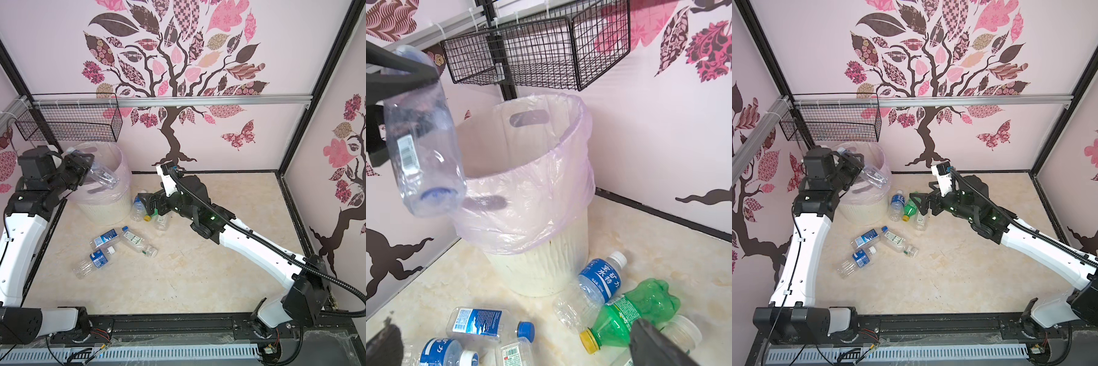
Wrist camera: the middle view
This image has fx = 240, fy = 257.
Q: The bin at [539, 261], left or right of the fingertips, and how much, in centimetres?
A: 4.4 centimetres right.
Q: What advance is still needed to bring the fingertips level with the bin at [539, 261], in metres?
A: Around 0.251 metres.
